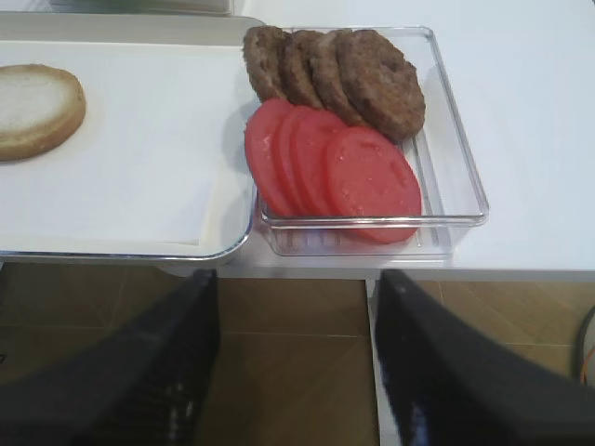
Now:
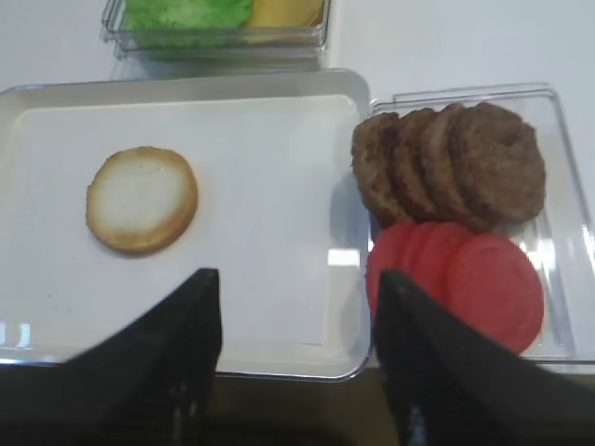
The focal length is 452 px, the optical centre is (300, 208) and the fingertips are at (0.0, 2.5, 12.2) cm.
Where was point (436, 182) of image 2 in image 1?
[323, 76]
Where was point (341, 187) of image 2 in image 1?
[237, 114]
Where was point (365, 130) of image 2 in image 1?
[258, 28]
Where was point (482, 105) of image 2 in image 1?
[368, 29]
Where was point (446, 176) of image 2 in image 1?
[332, 71]
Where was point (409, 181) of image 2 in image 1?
[297, 72]
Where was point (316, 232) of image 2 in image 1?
[206, 149]
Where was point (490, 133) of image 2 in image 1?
[374, 49]
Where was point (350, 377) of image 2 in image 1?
[222, 256]
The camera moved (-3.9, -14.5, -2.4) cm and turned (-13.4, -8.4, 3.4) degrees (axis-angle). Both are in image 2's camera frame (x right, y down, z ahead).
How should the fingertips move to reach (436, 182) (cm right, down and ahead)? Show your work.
Match in image 1: (323, 76)
Lens distortion: small
Corrected for the turn = (323, 76) rotated by (13.4, 8.4, -3.4) degrees = (384, -57)
Shift in y = -57 − 182 = -239 px
Pixels from centre = -57 − 208 = -265 px
Depth = (focal length × move down − pixels from centre × move ahead) / shift = (452 × (-14.5) − (-265) × (-2.4)) / (-239) = (-6554 − 636) / (-239) = -7190 / (-239) = 30.1 cm
Right of the camera = (x − centre x) × depth / focal length = (436 − 300) × 30.1 / 452 = 9.1 cm
Down from the camera = (y − centre y) × depth / focal length = (182 − 208) × 30.1 / 452 = -1.7 cm
Offset = (right, down, depth) − fingertips = (9.1, -1.7, 30.1) − (0.0, 2.5, 12.2) = (9.1, -4.2, 17.9) cm
Between the fingers? no
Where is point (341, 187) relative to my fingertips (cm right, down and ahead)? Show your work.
Match in image 1: (237, 114)
Lens distortion: small
Corrected for the turn = (237, 114) rotated by (13.4, 8.4, -3.4) degrees = (292, 0)
Shift in y = 0 − 187 = -187 px
Pixels from centre = 0 − 208 = -208 px
Depth = (focal length × move down − pixels from centre × move ahead) / shift = (452 × (-14.5) − (-208) × (-2.4)) / (-187) = (-6554 − 499.2) / (-187) = -7053.2 / (-187) = 37.7 cm
Right of the camera = (x − centre x) × depth / focal length = (341 − 300) × 37.7 / 452 = 3.4 cm
Down from the camera = (y − centre y) × depth / focal length = (187 − 208) × 37.7 / 452 = -1.8 cm
Offset = (right, down, depth) − fingertips = (3.4, -1.8, 37.7) − (0.0, 2.5, 12.2) = (3.4, -4.3, 25.5) cm
Between the fingers? no
